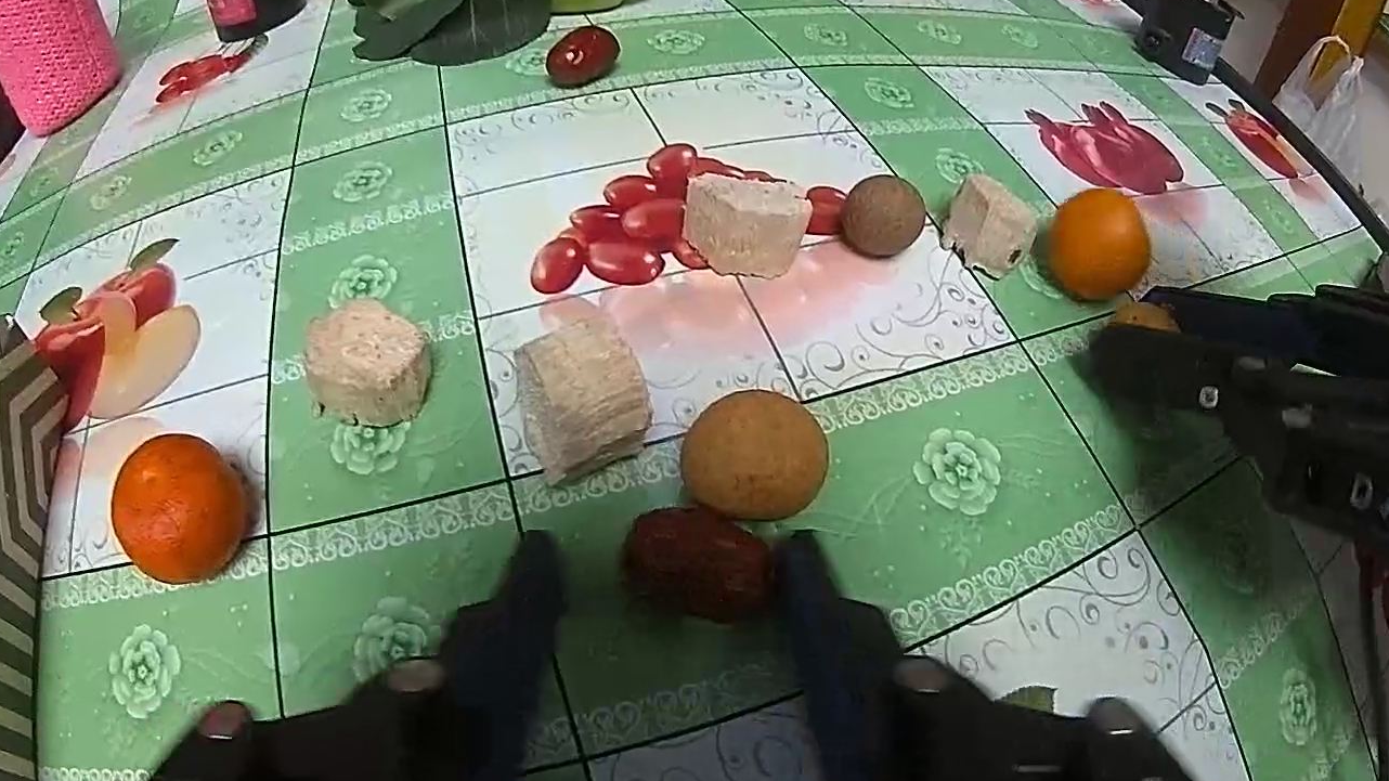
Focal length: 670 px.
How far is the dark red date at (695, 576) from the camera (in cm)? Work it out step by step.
Real span ≈ 2.0 cm
Edge pixels: (689, 615), (706, 509)
Span in pixels = √((706 - 689)² + (615 - 509)²) = 107 px
Distance from the camera = focal length · real span / span in pixels = 670 · 2.0 / 107 = 12.5 cm
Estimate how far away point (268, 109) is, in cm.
22.8
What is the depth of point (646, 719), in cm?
11.0
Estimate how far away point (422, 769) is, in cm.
6.4
